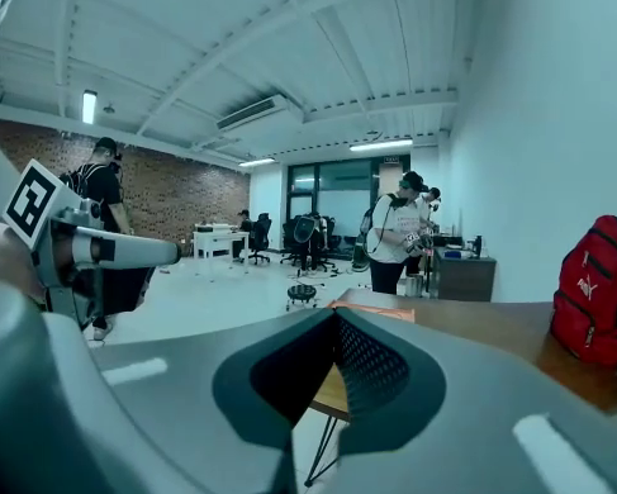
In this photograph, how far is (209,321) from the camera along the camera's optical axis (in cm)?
195.7

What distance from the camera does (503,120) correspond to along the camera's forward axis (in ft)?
2.465

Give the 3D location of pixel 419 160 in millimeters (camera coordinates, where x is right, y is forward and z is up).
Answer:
(2237, 3205, 1730)

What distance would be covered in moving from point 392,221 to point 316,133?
2932 mm

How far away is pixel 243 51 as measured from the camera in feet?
4.847

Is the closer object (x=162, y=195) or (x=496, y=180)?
(x=496, y=180)

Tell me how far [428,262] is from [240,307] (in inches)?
98.42

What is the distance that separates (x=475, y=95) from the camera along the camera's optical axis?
43.00 inches

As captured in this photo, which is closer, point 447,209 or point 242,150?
point 447,209

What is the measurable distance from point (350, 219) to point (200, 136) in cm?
388.8

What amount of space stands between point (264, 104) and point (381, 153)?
2.753m

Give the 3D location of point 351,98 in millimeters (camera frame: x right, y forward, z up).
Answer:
(578, 2263, 2183)

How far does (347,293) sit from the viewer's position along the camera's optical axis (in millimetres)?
827

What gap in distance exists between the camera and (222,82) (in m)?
2.031

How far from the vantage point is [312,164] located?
4.541 meters

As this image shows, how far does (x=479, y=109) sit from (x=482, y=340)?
205.3 centimetres

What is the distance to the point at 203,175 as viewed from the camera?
177.28 inches

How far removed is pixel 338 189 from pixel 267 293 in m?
2.961

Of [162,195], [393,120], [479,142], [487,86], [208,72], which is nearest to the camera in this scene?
[487,86]

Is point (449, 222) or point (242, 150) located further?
point (242, 150)

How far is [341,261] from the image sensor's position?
4220mm

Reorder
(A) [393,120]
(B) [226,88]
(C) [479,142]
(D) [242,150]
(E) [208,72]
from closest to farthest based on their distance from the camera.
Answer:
(C) [479,142], (E) [208,72], (B) [226,88], (A) [393,120], (D) [242,150]

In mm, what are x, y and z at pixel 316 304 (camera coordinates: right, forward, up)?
(80, 2260, -681)
